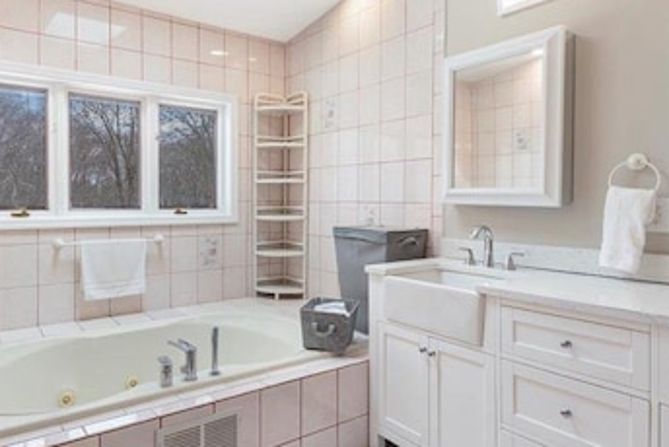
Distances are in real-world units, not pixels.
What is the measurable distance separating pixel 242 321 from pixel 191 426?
120 centimetres

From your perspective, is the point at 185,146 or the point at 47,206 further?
the point at 185,146

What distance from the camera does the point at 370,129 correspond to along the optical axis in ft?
9.62

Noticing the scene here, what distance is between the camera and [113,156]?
2939 millimetres

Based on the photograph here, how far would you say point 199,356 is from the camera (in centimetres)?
268

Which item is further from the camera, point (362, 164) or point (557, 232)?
point (362, 164)

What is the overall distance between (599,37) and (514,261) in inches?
36.6

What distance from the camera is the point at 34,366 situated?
7.11ft

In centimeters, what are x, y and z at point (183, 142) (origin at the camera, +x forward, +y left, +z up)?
(322, 102, 54)

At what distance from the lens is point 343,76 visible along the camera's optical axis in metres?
3.12

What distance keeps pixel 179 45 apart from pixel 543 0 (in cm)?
208

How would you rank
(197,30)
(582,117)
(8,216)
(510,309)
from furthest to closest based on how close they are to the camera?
(197,30), (8,216), (582,117), (510,309)

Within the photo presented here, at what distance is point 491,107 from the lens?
2299mm

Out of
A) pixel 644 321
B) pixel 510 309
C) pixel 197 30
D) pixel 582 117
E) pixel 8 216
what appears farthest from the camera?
pixel 197 30

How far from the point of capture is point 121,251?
2810 millimetres

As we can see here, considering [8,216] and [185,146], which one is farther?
[185,146]

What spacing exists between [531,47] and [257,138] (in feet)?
6.16

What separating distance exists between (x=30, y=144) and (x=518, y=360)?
8.76 feet

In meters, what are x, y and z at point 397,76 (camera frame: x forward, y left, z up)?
(2.76, -0.33, 0.80)

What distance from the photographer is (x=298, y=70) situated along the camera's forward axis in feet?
11.5

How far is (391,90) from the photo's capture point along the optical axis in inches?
110

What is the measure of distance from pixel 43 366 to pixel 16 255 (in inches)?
27.0

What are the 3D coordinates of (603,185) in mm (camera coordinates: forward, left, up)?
(1975, -1016, 140)
